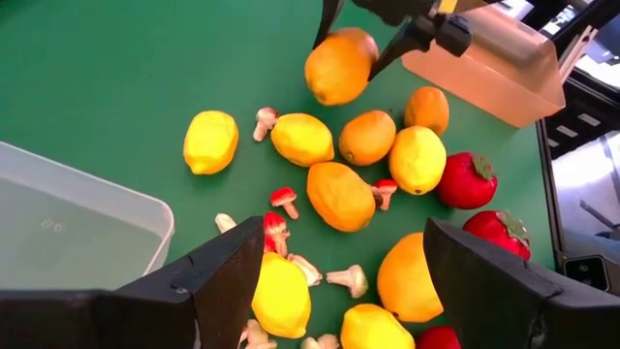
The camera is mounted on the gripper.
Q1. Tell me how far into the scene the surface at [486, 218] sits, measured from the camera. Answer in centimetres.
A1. Approximately 33.6 cm.

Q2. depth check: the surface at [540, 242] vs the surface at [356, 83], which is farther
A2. The surface at [540, 242] is the farther one.

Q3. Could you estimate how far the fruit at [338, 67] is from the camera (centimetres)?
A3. Estimated at 31.3 cm.

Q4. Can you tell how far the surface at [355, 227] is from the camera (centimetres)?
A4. Roughly 30.0 cm.

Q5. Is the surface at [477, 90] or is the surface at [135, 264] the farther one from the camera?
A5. the surface at [477, 90]

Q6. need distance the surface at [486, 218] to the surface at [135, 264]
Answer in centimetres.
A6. I'd say 34.3 cm.

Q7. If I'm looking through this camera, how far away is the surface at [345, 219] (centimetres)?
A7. 29.5 cm from the camera.

